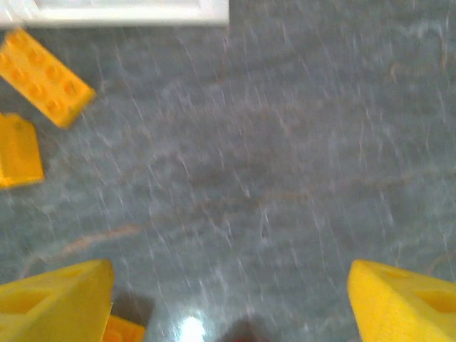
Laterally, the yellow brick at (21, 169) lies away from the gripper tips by 0.127 m to the left.
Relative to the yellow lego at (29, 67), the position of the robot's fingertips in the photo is lower.
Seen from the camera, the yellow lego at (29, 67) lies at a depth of 0.177 m.
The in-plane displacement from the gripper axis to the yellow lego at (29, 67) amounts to 0.130 m to the left and 0.053 m up.
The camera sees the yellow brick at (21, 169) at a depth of 0.167 m.
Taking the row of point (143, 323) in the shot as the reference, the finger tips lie above it.
